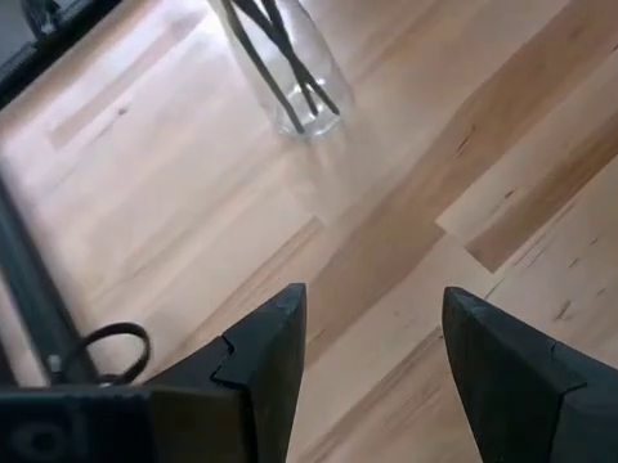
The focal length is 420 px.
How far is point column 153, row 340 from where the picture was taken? 27.7cm
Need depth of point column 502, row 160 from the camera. 23.5cm
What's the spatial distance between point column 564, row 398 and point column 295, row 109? 24.1cm
